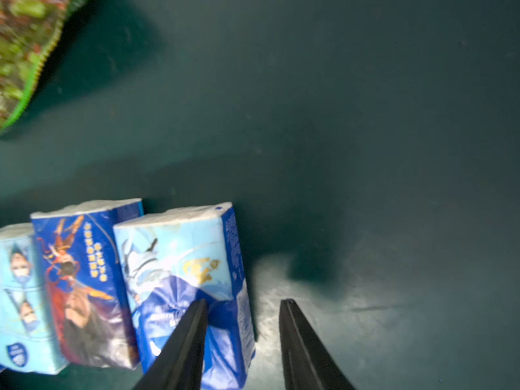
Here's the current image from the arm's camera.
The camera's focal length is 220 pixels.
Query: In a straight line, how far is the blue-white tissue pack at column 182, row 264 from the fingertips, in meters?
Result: About 0.032 meters straight-line.
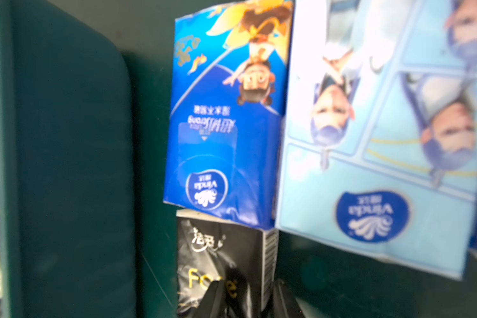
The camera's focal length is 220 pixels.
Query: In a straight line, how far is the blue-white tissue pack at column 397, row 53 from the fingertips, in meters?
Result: About 0.099 meters straight-line.
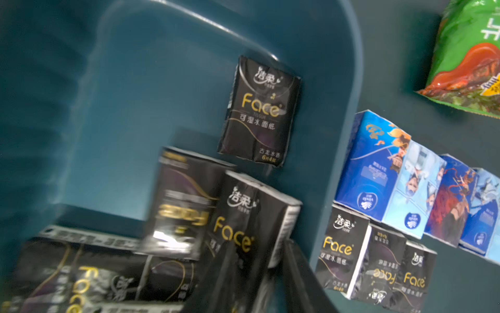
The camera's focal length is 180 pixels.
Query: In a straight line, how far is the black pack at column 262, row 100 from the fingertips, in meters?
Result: About 0.092 meters straight-line.
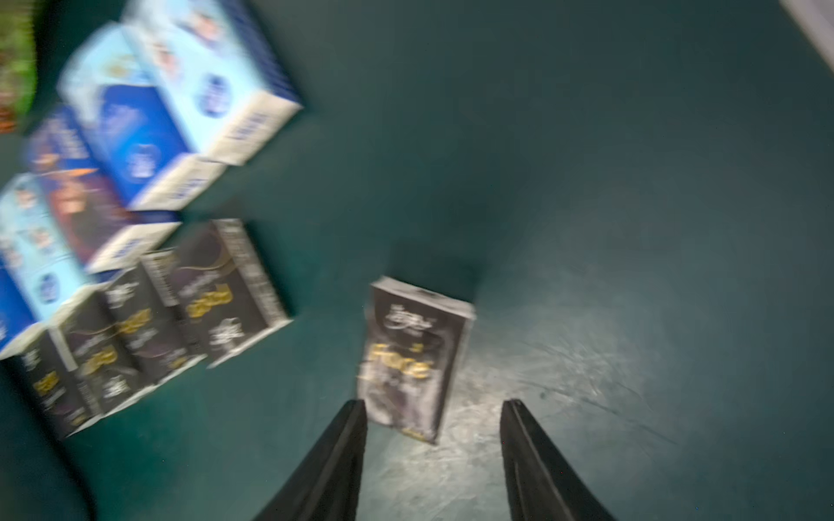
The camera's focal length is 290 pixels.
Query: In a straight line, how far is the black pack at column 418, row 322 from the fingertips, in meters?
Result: About 0.040 meters straight-line.
